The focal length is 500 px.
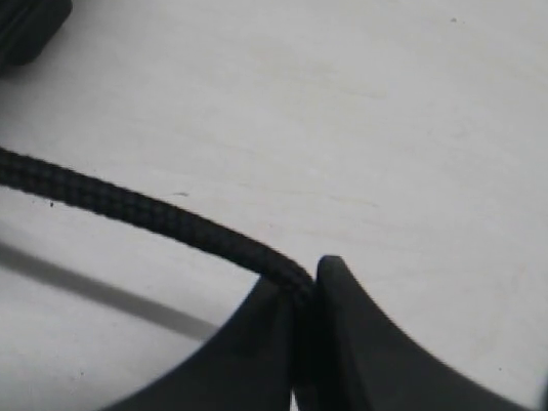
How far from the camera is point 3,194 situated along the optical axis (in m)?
0.160

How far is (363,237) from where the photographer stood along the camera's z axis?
0.201 meters

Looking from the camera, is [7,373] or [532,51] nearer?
[7,373]

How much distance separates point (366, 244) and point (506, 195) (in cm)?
8.5

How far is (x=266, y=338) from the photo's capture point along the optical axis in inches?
3.18

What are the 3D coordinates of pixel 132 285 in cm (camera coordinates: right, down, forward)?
(-4.5, 2.5, 16.4)

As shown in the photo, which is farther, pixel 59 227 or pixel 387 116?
pixel 387 116

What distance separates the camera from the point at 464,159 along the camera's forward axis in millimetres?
236

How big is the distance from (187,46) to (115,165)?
61 millimetres

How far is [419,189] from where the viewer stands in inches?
8.67

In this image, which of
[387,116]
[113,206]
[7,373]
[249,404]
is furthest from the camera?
[387,116]

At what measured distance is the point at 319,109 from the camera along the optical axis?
0.216m

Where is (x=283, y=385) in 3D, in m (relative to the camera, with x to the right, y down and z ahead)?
(0.001, 0.023, 0.068)

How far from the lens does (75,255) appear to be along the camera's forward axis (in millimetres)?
161

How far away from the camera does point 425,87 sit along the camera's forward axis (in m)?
0.244

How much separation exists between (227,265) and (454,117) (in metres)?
0.139

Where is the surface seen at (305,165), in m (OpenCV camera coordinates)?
(0.013, -0.016, 0.203)

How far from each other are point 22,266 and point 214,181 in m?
0.067

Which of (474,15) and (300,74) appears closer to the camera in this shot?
(300,74)

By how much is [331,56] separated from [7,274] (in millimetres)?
156

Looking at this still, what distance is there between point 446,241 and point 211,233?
143mm

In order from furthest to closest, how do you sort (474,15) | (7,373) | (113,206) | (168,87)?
1. (474,15)
2. (168,87)
3. (7,373)
4. (113,206)

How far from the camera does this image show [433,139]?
23.3 cm
